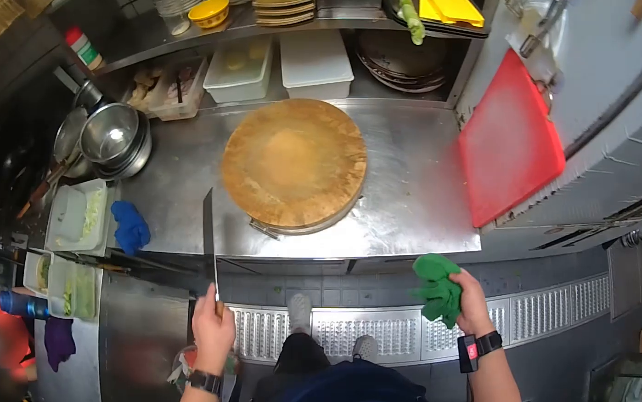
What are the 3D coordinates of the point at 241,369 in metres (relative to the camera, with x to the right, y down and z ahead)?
(-0.386, 0.834, 1.180)

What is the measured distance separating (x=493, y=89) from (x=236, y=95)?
0.751 metres

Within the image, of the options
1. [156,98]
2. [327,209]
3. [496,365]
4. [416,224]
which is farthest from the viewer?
[156,98]

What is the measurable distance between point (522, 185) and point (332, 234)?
48.0 cm

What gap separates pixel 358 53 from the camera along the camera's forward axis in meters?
0.760

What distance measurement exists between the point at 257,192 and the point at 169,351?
0.950 meters

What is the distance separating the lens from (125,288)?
840 millimetres

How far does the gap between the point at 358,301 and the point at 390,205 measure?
0.782 m

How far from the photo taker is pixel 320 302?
1.393 meters

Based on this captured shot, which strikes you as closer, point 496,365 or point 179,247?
point 496,365

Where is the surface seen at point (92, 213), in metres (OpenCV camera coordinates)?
(-0.833, 0.045, 0.783)

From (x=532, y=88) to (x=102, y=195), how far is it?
4.088 feet

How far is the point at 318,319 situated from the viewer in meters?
1.351

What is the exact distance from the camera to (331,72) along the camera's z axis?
0.752 m

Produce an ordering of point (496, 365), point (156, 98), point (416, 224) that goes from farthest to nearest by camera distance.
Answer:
point (156, 98)
point (416, 224)
point (496, 365)

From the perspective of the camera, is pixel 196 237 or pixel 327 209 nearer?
pixel 327 209

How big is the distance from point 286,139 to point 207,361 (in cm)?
54.3

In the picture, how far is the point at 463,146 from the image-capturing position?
0.766 m

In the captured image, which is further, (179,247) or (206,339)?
(179,247)

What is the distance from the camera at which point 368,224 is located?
2.418ft

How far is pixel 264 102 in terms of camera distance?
0.878 metres

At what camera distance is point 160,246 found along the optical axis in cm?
74.4

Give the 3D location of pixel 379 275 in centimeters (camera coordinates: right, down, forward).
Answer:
(29.3, 37.3, 136.2)
